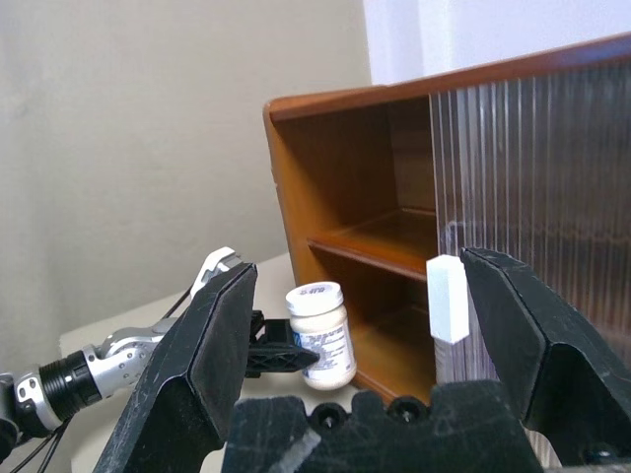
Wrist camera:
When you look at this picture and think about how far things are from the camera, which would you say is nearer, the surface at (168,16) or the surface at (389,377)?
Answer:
That would be the surface at (389,377).
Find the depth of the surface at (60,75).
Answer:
Approximately 0.641 meters.
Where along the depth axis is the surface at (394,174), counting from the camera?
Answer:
I'd estimate 0.484 meters.
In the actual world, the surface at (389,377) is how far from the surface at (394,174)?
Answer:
Looks like 0.242 meters.
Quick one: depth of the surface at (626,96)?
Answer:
0.167 meters, roughly.
